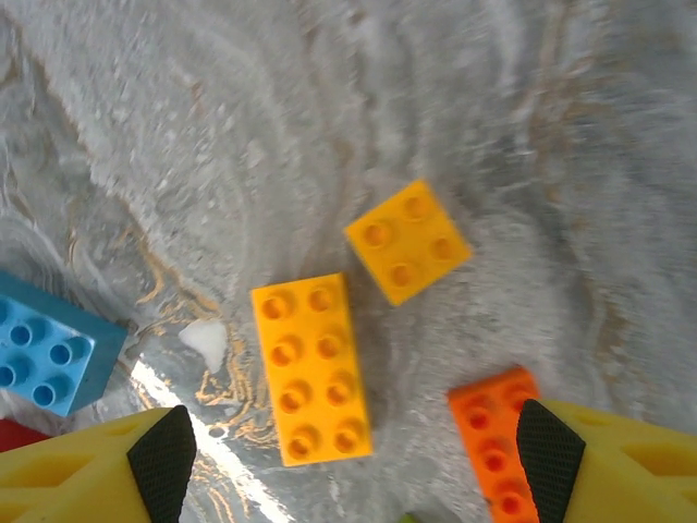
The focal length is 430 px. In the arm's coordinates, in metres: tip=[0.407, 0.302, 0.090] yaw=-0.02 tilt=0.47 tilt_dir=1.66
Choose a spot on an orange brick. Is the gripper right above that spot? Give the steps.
Orange brick: pixel (485, 408)
Spot straight below the gripper: (362, 369)
Gap right in the image ≈ 0.043 m
Gap up in the image ≈ -0.016 m
Image right, in the arm's axes = (cos(yaw), sin(yaw)) = (cos(-0.02), sin(-0.02)) = (1.000, -0.020)
Image up, in the arm's axes = (-sin(yaw), cos(yaw)) = (0.020, 1.000)
Move = gap right · image right + gap up · image up = 0.043 · (1.000, -0.020) + (-0.016) · (0.020, 1.000) = (0.043, -0.017) m
New position = tip + move = (0.407, 0.302) + (0.043, -0.017) = (0.450, 0.285) m
Length of the move = √(0.043² + (-0.017)²) = 0.046 m
Lined up (within 0.02 m)? 0.046 ≥ 0.02, so no
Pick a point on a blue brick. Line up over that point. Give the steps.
Blue brick: pixel (59, 351)
Spot straight below the gripper: (362, 369)
Gap right in the image ≈ -0.108 m
Gap up in the image ≈ 0.007 m
Image right, in the arm's axes = (cos(yaw), sin(yaw)) = (cos(-0.02), sin(-0.02)) = (1.000, -0.020)
Image up, in the arm's axes = (-sin(yaw), cos(yaw)) = (0.020, 1.000)
Move = gap right · image right + gap up · image up = -0.108 · (1.000, -0.020) + 0.007 · (0.020, 1.000) = (-0.108, 0.009) m
New position = tip + move = (0.407, 0.302) + (-0.108, 0.009) = (0.299, 0.311) m
Length of the move = √((-0.108)² + 0.009²) = 0.108 m
Lined up before the move (within 0.02 m)? 0.108 ≥ 0.02, so no
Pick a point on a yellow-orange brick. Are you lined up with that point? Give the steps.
Yellow-orange brick: pixel (303, 318)
Spot straight below the gripper: (362, 369)
Gap right in the image ≈ -0.019 m
Gap up in the image ≈ 0.018 m
Image right, in the arm's axes = (cos(yaw), sin(yaw)) = (cos(-0.02), sin(-0.02)) = (1.000, -0.020)
Image up, in the arm's axes = (-sin(yaw), cos(yaw)) = (0.020, 1.000)
Move = gap right · image right + gap up · image up = -0.019 · (1.000, -0.020) + 0.018 · (0.020, 1.000) = (-0.019, 0.018) m
New position = tip + move = (0.407, 0.302) + (-0.019, 0.018) = (0.388, 0.320) m
Length of the move = √((-0.019)² + 0.018²) = 0.026 m
Lined up (within 0.02 m)? 0.026 ≥ 0.02, so no
